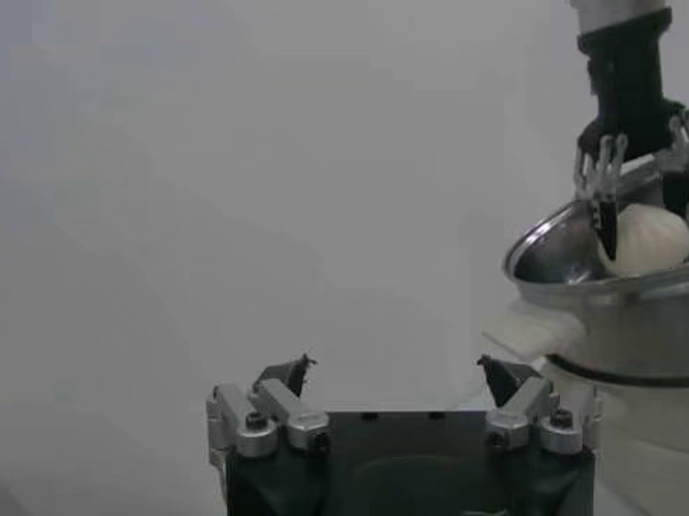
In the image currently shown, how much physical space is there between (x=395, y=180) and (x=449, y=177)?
2.90 inches

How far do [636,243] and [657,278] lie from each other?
0.518ft

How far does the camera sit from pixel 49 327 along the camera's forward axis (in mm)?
599

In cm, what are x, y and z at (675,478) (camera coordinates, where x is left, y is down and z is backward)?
(-22.1, 14.7, -29.2)

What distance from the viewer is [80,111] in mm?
569

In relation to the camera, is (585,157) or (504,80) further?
(504,80)

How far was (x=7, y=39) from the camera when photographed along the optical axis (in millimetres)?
554

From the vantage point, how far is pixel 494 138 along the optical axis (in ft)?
1.977

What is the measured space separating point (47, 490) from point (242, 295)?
36.5cm

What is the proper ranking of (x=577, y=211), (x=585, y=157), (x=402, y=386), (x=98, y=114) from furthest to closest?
(x=402, y=386) > (x=98, y=114) > (x=577, y=211) > (x=585, y=157)

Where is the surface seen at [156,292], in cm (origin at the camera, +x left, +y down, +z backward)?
(23.8, 4.4, -60.1)

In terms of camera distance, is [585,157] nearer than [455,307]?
Yes

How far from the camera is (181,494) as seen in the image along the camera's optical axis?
636 millimetres

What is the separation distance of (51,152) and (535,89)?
0.614 m

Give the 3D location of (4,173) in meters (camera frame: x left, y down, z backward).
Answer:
(0.406, -0.102, -0.573)

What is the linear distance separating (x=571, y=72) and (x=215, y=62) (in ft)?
1.517

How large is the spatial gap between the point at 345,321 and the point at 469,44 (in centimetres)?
39.6

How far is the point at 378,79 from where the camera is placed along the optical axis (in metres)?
0.584

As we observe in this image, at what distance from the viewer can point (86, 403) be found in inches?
24.15

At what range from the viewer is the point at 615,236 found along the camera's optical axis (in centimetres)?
38.1

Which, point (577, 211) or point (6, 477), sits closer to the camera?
point (577, 211)

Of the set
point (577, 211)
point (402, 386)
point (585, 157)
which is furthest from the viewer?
point (402, 386)

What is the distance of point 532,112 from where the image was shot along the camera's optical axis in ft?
1.974
